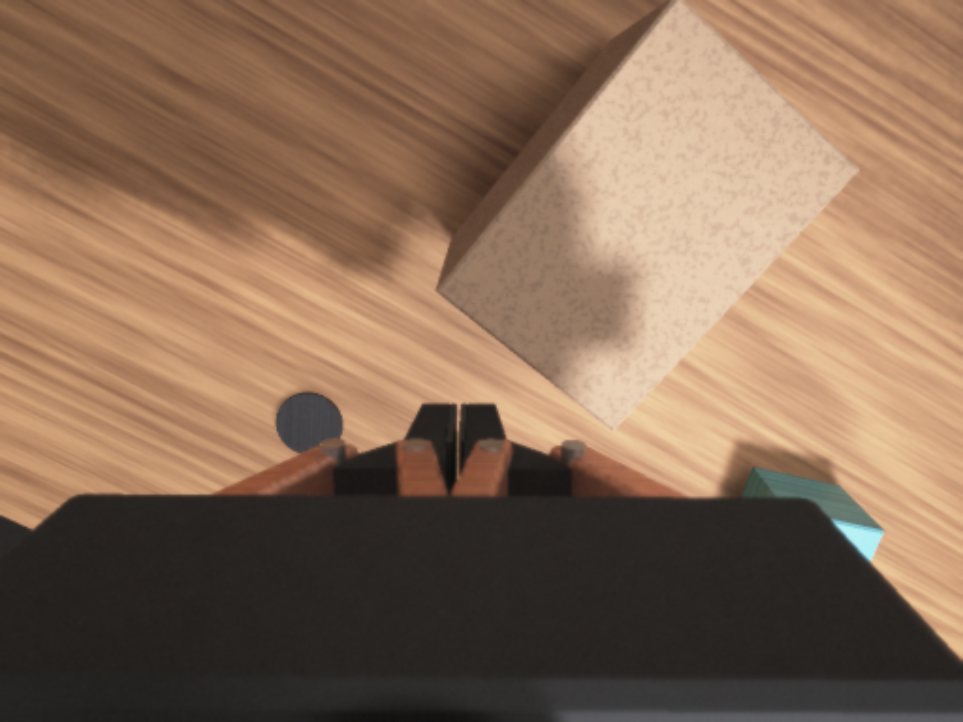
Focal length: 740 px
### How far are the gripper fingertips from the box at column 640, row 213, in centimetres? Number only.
6.4

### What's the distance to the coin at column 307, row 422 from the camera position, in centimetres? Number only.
25.2

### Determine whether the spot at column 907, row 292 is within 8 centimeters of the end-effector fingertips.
no

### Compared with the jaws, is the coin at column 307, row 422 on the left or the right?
left

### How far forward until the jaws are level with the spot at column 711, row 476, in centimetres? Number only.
8.1

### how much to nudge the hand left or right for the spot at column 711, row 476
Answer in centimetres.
8.6 right

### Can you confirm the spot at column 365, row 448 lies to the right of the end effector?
no

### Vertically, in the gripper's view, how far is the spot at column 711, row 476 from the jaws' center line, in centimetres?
4.6 down

